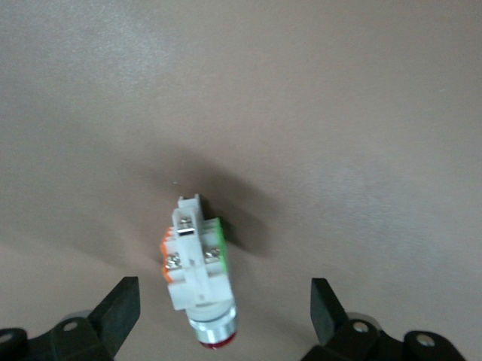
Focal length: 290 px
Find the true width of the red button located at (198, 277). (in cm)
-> 3.1 centimeters
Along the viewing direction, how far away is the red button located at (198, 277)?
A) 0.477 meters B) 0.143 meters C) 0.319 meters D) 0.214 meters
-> B
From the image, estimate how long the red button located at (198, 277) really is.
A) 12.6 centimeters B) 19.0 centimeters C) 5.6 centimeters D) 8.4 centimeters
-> D
